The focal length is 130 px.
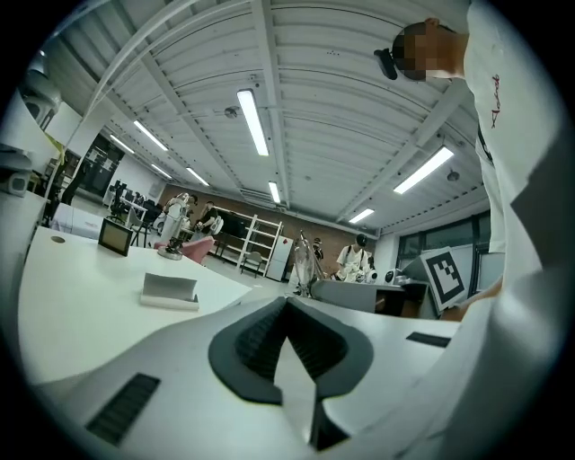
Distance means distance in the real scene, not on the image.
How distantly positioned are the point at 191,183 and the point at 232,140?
350.5 centimetres

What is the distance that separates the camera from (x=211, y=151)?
2.875 metres

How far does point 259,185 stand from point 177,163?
299.0 cm

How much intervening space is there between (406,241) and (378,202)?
2058 mm

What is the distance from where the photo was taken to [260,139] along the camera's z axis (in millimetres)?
1878

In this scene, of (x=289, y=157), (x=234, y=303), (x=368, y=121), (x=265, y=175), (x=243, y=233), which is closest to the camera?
(x=234, y=303)

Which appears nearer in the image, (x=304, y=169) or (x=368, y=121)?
(x=368, y=121)

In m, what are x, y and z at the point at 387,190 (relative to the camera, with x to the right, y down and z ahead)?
(2.240, -0.831, 2.525)

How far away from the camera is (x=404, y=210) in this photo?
2.916m

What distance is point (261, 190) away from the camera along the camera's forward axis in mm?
4708

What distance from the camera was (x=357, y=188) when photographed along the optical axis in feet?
9.508

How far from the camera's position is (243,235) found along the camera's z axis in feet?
14.713

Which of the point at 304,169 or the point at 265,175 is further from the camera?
the point at 265,175

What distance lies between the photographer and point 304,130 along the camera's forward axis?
1897 mm

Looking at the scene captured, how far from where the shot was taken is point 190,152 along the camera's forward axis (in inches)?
125.39

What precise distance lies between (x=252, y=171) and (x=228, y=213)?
196.6 cm

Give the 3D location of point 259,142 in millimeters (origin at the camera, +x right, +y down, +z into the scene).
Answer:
(-435, -1392, 1949)

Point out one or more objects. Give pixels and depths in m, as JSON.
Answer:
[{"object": "case", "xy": [169, 288], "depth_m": 0.315}]
